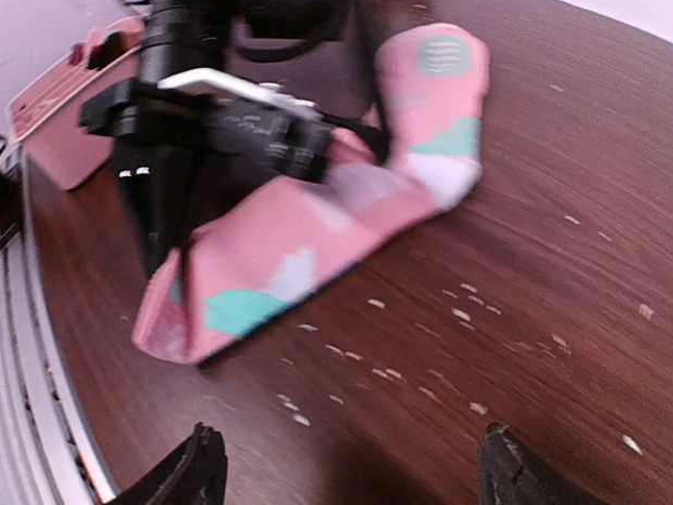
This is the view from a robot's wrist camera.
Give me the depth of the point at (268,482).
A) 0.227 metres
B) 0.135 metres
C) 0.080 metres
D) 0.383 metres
B) 0.135 metres

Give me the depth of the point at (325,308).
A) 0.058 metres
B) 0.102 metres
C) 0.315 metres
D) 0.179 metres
D) 0.179 metres

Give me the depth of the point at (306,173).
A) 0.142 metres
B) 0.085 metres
A) 0.142 metres

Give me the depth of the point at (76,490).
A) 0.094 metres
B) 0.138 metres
B) 0.138 metres

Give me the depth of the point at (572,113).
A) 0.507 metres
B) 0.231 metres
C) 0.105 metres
B) 0.231 metres

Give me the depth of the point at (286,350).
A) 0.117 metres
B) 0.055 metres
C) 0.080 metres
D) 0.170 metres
D) 0.170 metres

